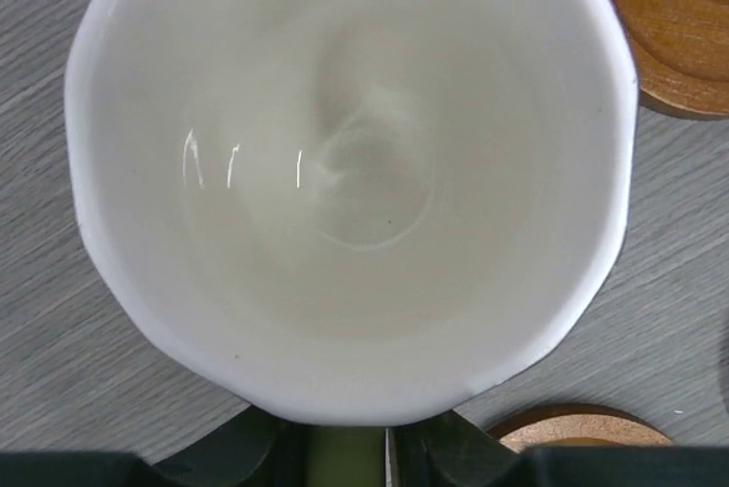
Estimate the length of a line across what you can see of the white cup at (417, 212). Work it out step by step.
Physical size ≈ 8.3 cm
Endpoints: (76, 212), (626, 212)
Size in pixels = 626 − 76 = 550 px
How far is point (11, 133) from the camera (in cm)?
19.4
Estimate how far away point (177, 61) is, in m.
0.089
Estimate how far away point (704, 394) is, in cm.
20.5
